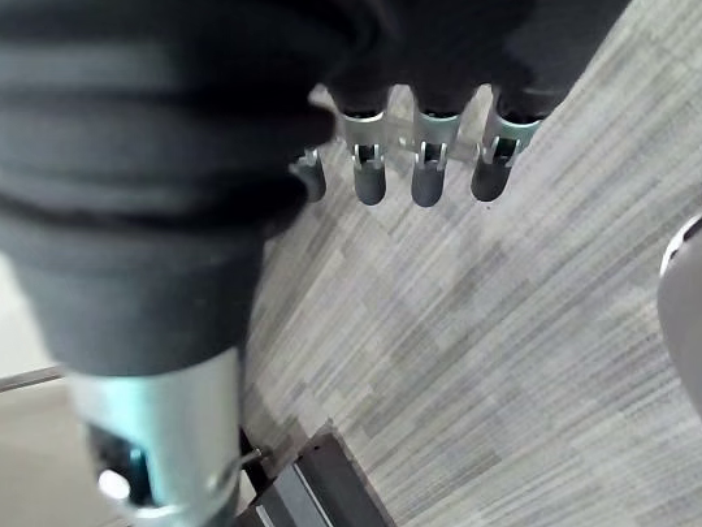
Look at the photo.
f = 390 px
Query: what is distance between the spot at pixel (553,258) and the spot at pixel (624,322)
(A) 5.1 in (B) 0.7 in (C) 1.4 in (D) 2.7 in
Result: A
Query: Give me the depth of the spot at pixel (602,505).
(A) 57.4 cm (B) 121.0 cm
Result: A
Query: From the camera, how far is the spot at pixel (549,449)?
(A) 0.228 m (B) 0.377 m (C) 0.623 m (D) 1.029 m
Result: C
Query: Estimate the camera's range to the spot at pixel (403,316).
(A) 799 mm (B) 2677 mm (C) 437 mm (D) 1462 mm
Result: A
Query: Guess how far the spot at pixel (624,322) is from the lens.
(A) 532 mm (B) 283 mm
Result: A
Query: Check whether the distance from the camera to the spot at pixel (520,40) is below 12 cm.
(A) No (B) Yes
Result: B
